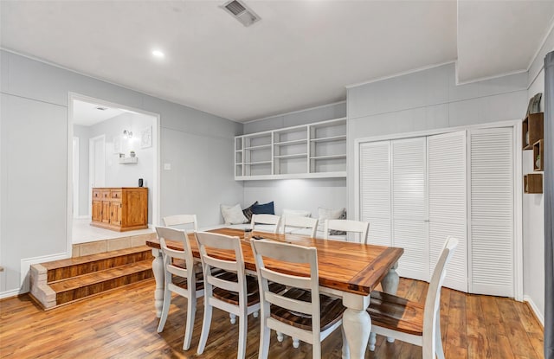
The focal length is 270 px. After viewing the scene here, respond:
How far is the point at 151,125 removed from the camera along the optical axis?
5230mm

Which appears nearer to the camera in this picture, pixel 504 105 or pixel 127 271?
pixel 504 105

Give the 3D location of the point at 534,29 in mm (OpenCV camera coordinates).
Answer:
(2140, -1244, 2281)

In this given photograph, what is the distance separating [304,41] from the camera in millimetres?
2895

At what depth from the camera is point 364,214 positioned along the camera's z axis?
4.02 meters

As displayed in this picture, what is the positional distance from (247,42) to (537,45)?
9.01 feet

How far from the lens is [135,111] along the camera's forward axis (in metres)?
4.34

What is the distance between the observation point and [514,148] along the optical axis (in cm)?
303

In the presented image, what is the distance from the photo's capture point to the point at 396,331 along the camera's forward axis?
62.2 inches

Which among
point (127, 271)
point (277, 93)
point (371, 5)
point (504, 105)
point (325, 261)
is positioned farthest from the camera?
point (277, 93)

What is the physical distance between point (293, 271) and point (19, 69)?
3921mm

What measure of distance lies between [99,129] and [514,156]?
328 inches

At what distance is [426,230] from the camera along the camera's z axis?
355 centimetres

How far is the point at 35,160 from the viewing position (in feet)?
10.9

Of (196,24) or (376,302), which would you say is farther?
(196,24)

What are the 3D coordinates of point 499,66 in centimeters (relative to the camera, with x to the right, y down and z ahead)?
(238, -121, 294)

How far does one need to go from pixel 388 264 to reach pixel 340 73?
107 inches

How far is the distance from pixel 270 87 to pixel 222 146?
2088 millimetres

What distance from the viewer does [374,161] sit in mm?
3953

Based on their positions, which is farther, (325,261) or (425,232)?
(425,232)

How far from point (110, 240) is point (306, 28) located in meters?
3.93

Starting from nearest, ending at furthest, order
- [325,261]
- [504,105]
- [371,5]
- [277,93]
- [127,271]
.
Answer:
[325,261], [371,5], [504,105], [127,271], [277,93]

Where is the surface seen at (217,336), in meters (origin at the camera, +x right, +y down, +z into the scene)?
(-0.50, 1.33, 2.33)
